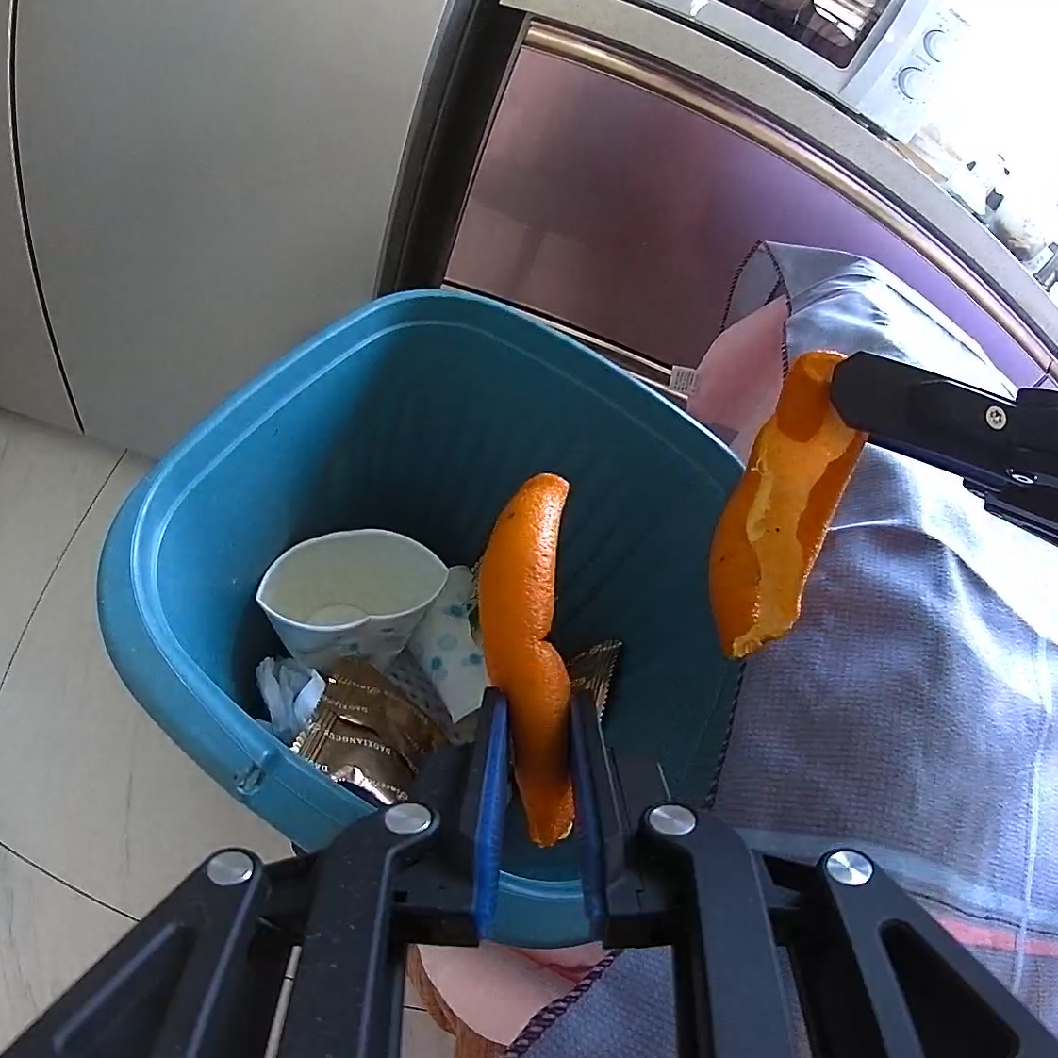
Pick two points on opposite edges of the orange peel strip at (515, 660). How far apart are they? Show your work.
True size ≈ 1.7 cm
Endpoints: (485, 661), (563, 660)
Size in pixels = √((563 − 485)² + (661 − 660)²) = 78 px
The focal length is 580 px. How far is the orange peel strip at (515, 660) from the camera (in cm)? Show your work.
Depth = focal length × true size / size in pixels = 580 × 1.7 / 78 = 12.6 cm
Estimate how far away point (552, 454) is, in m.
0.261
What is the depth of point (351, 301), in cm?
54.5
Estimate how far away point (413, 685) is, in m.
0.314
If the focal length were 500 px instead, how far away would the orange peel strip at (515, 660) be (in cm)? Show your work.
Depth = focal length × true size / size in pixels = 500 × 1.7 / 78 = 10.9 cm
